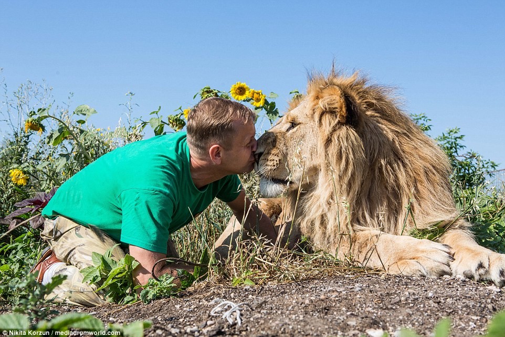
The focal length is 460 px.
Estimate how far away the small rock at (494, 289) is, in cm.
261.9
